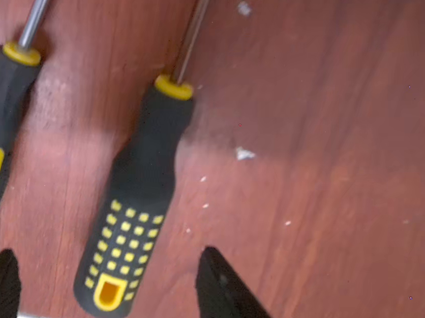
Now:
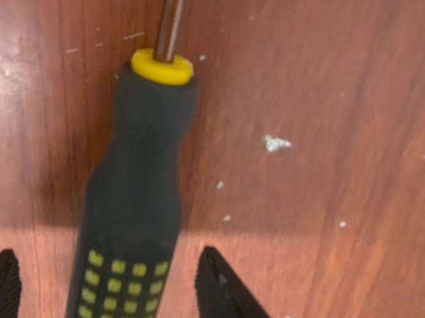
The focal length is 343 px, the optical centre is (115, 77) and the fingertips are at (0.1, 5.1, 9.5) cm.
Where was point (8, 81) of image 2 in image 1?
[70, 84]
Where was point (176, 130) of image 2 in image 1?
[178, 129]
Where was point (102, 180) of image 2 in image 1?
[126, 155]
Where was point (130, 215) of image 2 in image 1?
[144, 178]
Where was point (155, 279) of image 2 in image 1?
[152, 226]
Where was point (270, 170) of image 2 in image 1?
[238, 173]
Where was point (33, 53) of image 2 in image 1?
[90, 68]
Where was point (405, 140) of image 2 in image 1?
[332, 164]
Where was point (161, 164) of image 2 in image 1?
[165, 150]
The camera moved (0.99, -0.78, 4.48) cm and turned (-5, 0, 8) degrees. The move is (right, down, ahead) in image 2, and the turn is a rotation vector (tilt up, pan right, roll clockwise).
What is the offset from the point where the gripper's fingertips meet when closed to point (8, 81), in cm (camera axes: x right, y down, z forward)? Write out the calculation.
Match in image 1: (70, 84)
Lens distortion: small
With the camera's turn undone = (70, 84) rotated by (5, 0, -8) degrees = (69, 60)
Disparity in x = 69 - 8 = 61 px
Pixels from centre = 69 - 115 = -46 px
Depth = (focal length × move right - pixels from centre × move ahead) / disparity = (343 × 0.99 - (-46) × 4.48) / 61 = (339.57 - (-206.08)) / 61 = 545.65 / 61 = 8.9 cm
Right of the camera = (x - centre x) × depth / focal length = (8 - 115) × 8.9 / 343 = -2.8 cm
Down from the camera = (y - centre y) × depth / focal length = (81 - 77) × 8.9 / 343 = 0.1 cm
Offset = (right, down, depth) - fingertips = (-2.8, 0.1, 8.9) - (0.1, 5.1, 9.5) = (-2.9, -5.0, -0.6) cm
Between the fingers? no
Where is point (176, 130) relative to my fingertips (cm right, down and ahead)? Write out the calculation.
Match in image 1: (178, 129)
Lens distortion: small
With the camera's turn undone = (178, 129) rotated by (5, 0, -8) degrees = (182, 90)
Disparity in y = 90 - 130 = -40 px
Pixels from centre = 90 - 77 = 13 px
Depth = (focal length × move down - pixels from centre × move ahead) / disparity = (343 × (-0.78) - 13 × 4.48) / (-40) = (-267.54 - 58.24) / (-40) = -325.78 / (-40) = 8.1 cm
Right of the camera = (x - centre x) × depth / focal length = (176 - 115) × 8.1 / 343 = 1.4 cm
Down from the camera = (y - centre y) × depth / focal length = (130 - 77) × 8.1 / 343 = 1.3 cm
Offset = (right, down, depth) - fingertips = (1.4, 1.3, 8.1) - (0.1, 5.1, 9.5) = (1.3, -3.8, -1.4) cm
Between the fingers? no
